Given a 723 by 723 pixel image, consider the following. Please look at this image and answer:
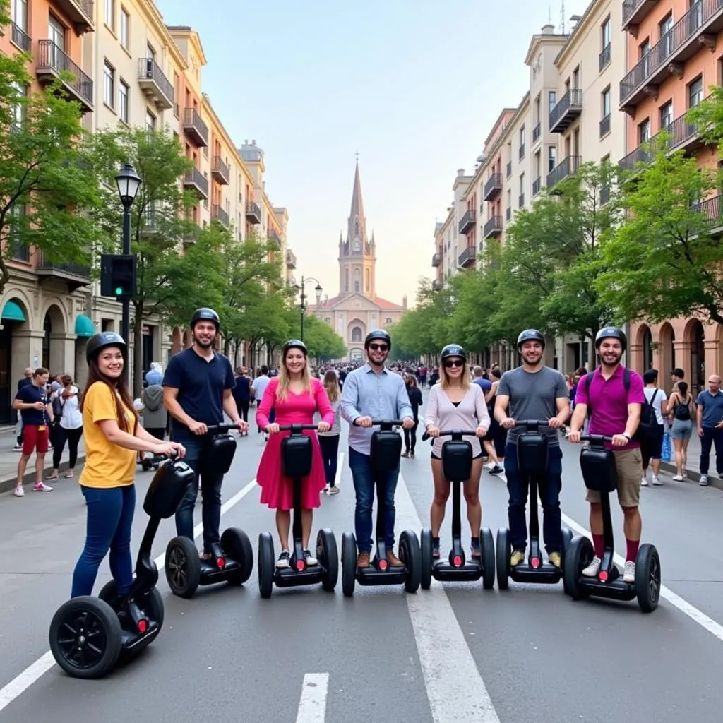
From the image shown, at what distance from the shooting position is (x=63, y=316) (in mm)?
25078

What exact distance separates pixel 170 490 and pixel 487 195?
5498 centimetres

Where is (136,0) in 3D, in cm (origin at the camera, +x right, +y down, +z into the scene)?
(-971, -1559, 3147)

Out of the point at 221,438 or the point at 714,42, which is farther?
the point at 714,42

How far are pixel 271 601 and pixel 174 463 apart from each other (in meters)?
1.57

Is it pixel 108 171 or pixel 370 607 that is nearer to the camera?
pixel 370 607

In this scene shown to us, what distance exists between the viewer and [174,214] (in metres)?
24.7

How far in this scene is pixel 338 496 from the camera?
10.4 meters

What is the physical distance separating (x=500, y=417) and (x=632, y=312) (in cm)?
1250

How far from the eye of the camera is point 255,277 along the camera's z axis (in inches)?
1633

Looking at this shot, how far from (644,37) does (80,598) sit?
100 feet

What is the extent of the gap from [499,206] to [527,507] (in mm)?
49157

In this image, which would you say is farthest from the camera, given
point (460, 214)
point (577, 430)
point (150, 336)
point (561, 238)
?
point (460, 214)

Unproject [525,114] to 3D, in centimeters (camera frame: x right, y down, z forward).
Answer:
(1053, -1588, 4678)

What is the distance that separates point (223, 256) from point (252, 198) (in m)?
30.2

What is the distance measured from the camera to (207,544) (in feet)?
18.8

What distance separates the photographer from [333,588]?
18.5 ft

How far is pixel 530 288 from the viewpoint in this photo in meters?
29.0

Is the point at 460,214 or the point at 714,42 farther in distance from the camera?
the point at 460,214

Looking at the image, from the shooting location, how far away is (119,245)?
75.6 feet

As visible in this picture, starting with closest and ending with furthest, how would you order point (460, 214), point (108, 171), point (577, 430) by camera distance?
point (577, 430), point (108, 171), point (460, 214)

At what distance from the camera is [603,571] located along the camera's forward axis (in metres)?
5.34

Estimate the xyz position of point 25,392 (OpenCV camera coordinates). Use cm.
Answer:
(-501, 46, 1085)
